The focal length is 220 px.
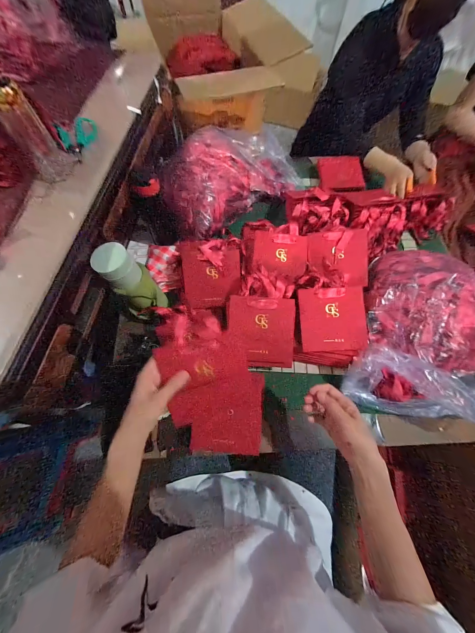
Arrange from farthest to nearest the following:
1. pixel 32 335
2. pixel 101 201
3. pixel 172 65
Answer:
pixel 172 65 > pixel 101 201 > pixel 32 335

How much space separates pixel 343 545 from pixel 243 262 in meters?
0.686

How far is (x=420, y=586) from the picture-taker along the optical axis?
0.309 m

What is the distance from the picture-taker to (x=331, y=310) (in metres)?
0.494

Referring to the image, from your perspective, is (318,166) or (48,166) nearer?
(48,166)

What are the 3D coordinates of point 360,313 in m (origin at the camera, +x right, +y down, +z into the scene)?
(0.262, -0.007, 0.478)

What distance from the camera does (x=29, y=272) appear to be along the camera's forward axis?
13.76 inches

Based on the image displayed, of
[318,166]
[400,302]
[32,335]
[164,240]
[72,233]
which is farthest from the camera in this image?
[318,166]

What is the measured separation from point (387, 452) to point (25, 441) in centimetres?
105.7

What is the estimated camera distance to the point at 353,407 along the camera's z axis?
36.7 cm

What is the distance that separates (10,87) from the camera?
32.4cm

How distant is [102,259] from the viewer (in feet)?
1.340

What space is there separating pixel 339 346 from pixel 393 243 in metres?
0.377

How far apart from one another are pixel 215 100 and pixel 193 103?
0.083 metres

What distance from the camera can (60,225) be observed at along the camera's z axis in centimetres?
39.7

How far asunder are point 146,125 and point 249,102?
526 mm

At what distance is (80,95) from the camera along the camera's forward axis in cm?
61.1

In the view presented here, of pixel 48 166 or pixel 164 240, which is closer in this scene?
pixel 48 166

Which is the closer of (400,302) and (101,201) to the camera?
(101,201)

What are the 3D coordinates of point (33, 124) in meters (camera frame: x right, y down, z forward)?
(-0.334, -0.315, 0.368)

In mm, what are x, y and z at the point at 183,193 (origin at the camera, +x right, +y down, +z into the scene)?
(-143, -326, 596)

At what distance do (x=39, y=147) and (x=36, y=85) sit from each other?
0.337 metres

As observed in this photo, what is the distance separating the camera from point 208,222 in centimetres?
60.2
